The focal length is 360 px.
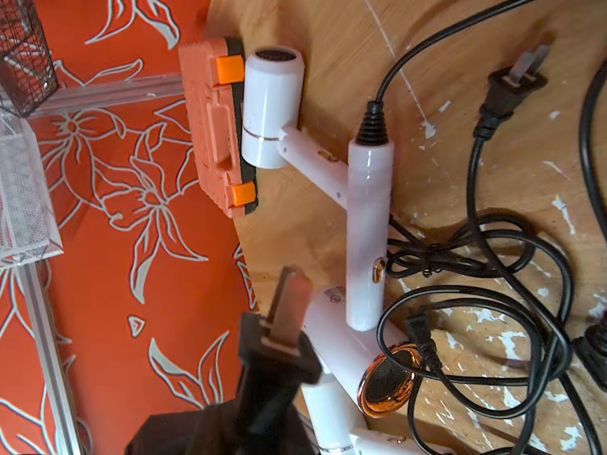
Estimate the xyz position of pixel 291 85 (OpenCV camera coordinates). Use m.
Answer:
(-0.015, -0.142, 0.383)

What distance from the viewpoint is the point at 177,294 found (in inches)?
30.56

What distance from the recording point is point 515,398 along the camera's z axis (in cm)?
28.7

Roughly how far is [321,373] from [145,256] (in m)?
0.769

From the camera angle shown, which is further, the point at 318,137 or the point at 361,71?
the point at 318,137

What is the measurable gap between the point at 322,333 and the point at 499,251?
0.181 metres

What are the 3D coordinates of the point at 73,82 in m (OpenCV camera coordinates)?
(-0.497, -0.292, 0.702)

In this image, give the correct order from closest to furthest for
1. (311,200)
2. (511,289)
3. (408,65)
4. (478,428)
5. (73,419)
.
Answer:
(511,289) → (408,65) → (478,428) → (311,200) → (73,419)

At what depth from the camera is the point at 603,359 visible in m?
0.199

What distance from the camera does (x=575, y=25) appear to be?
7.76 inches

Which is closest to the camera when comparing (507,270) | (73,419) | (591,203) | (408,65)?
(591,203)

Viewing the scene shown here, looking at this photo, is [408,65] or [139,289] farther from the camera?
[139,289]

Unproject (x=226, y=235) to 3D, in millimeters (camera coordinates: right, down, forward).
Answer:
(-190, 16, 842)

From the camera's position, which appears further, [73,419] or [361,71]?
[73,419]

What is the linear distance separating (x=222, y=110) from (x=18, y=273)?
1.737ft

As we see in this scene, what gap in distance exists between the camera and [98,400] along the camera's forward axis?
0.683 meters

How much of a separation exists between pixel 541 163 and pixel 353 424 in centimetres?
35.0

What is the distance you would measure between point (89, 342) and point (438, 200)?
2.346ft

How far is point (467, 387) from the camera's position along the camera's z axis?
32.4cm

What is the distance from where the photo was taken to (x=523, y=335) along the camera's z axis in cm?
26.8

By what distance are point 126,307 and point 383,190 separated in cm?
65.1

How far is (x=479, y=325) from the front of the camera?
0.969 ft

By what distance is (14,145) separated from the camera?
0.647 metres
